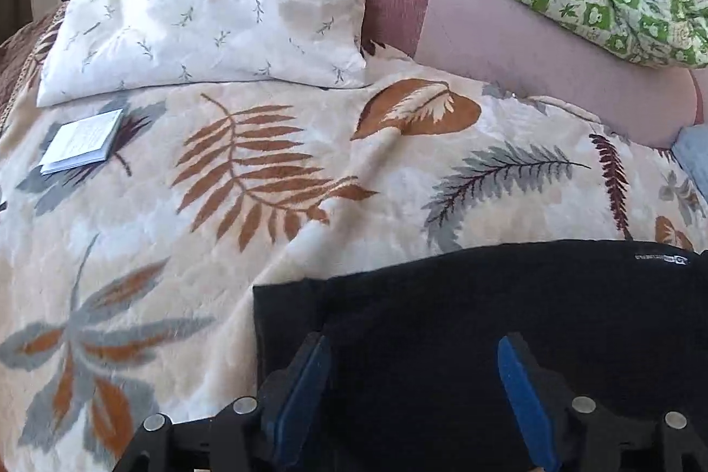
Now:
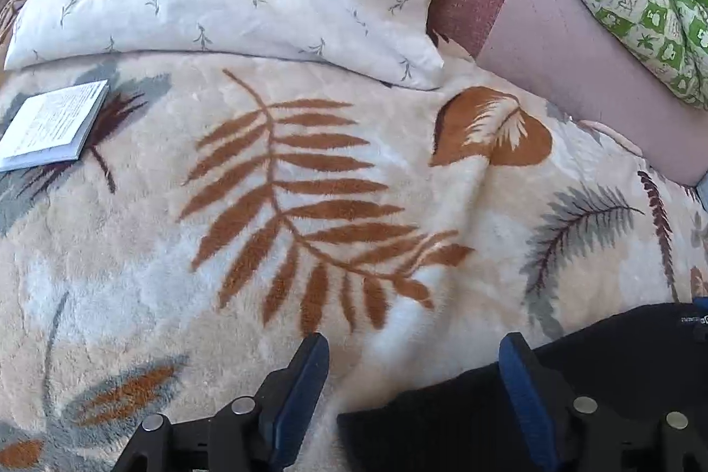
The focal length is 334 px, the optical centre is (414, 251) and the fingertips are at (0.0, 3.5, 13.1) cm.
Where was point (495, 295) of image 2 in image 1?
[395, 223]
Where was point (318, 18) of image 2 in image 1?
[264, 48]
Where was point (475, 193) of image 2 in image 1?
[381, 152]
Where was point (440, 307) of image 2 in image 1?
[335, 223]
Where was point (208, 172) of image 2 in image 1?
[191, 158]
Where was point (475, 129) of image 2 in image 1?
[393, 109]
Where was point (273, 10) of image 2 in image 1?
[231, 47]
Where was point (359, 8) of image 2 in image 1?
[293, 35]
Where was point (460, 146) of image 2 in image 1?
[378, 123]
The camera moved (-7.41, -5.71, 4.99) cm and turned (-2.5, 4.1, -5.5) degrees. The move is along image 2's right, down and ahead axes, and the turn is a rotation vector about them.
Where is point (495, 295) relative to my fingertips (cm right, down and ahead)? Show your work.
In image 1: (395, 223)
Lens distortion: small
With the camera's turn undone = (395, 223) rotated by (2.5, -4.1, 5.5) degrees = (374, 205)
Shift in x = 374 - 495 = -121 px
Pixels from centre = 374 - 414 = -40 px
Depth = (focal length · move right - pixels from centre · move ahead) / shift = (334 · (-7.41) - (-40) · 4.99) / (-121) = (-2474.94 - (-199.6)) / (-121) = -2275.34 / (-121) = 18.8 cm
Right of the camera ≈ 4.7 cm
Down from the camera ≈ 2.6 cm
From the fingertips = (right, down, depth) - fingertips = (4.7, 2.6, 18.8) - (0.0, 3.5, 13.1) = (4.7, -0.9, 5.7) cm
Would the fingertips close on that exact spot? no
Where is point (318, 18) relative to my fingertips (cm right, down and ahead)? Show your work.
In image 1: (264, 48)
Lens distortion: too large to triangulate
Depth ≈ 18.0 cm
Right of the camera ≈ -6.5 cm
Down from the camera ≈ -15.8 cm
From the fingertips = (right, down, depth) - fingertips = (-6.5, -15.8, 18.0) - (0.0, 3.5, 13.1) = (-6.5, -19.3, 4.9) cm
Would the fingertips close on that exact spot? no
